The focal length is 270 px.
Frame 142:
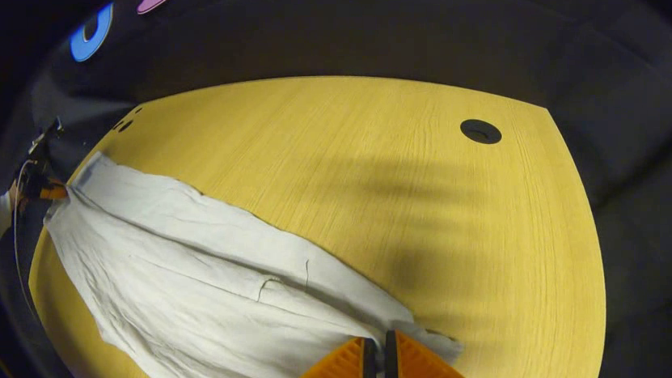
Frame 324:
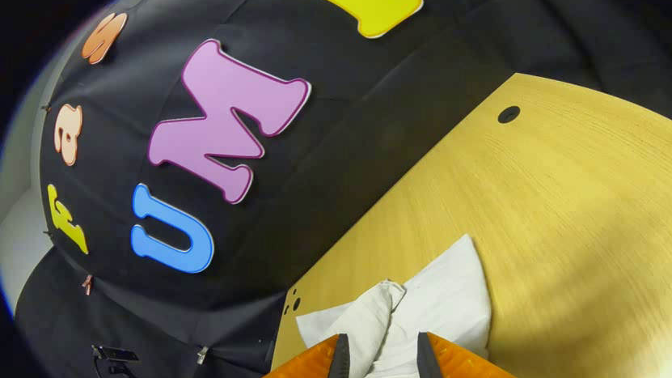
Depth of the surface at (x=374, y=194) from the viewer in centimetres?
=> 66.0
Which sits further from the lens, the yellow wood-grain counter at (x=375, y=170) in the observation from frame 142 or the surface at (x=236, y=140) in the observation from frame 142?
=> surface at (x=236, y=140) in the observation from frame 142
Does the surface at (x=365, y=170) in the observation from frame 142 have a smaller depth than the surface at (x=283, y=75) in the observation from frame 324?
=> yes
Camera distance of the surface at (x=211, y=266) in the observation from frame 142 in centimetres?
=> 18.6
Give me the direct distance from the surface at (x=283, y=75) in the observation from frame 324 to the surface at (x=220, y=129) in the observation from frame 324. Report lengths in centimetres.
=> 18.4
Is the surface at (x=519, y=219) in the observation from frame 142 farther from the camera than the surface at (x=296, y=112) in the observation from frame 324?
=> no
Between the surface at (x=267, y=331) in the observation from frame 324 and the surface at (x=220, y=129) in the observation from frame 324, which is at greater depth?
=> surface at (x=267, y=331) in the observation from frame 324
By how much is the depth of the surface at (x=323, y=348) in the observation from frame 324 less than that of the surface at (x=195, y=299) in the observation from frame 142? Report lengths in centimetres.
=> 5.5
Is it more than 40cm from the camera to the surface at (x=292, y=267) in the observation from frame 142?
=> no
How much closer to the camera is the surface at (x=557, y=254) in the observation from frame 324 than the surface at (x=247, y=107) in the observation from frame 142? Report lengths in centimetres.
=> 22.3
